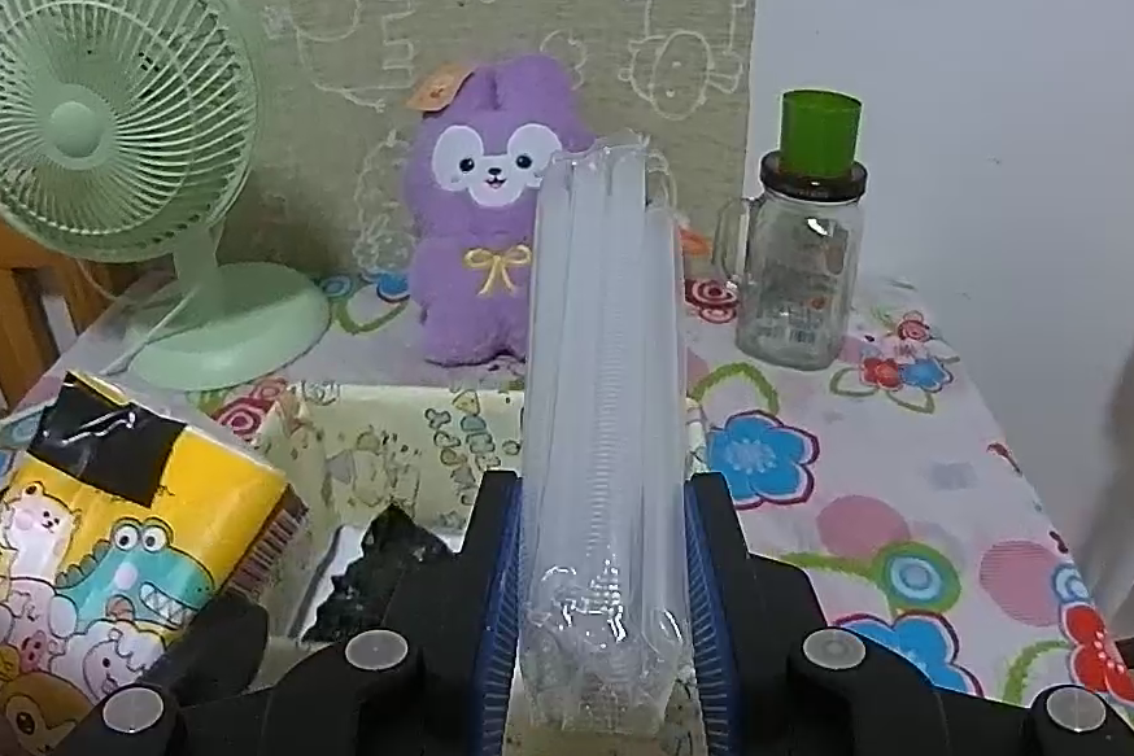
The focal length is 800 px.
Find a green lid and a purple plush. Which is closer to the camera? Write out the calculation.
Green lid: pixel (819, 123), depth ≈ 48.6 cm
Purple plush: pixel (480, 153), depth ≈ 54.6 cm
Comparison: 48.6 < 54.6
Closer: green lid
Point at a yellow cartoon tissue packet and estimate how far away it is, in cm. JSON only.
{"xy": [135, 510], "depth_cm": 11.3}
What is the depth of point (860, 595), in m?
0.37
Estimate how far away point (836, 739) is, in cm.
6.8
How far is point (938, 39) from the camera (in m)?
0.58
